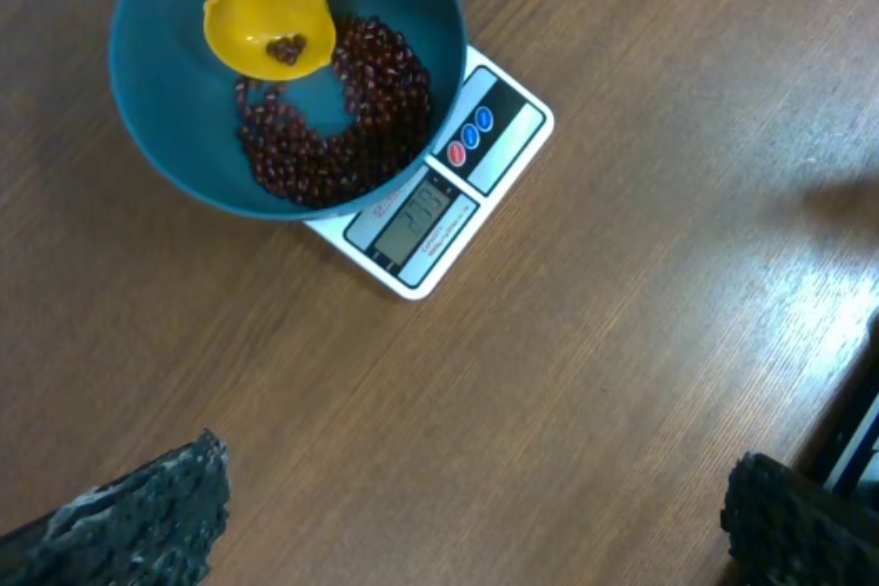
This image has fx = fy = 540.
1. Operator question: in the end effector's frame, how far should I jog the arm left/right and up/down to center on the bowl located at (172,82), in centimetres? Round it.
In the gripper frame, pointing the fingers straight at the bowl located at (172,82) calls for a shift of 17 centimetres to the left and 4 centimetres up.
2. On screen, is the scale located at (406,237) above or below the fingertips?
In the picture, the scale located at (406,237) is above the fingertips.
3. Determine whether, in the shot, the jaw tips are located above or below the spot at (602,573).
The jaw tips appear above the spot at (602,573) in the shot.
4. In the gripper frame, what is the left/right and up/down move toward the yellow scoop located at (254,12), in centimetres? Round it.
Go 12 centimetres to the left and 8 centimetres up.
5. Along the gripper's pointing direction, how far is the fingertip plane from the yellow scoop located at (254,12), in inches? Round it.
About 10 inches, forward only.
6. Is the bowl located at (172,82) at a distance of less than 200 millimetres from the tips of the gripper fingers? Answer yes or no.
no
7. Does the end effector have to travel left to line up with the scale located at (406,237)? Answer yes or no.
yes
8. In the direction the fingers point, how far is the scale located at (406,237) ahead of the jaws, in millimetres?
Close to 237 millimetres.
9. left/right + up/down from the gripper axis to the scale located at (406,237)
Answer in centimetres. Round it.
Aligning the claw with the scale located at (406,237) in the tool frame takes 5 centimetres to the left and 5 centimetres down.
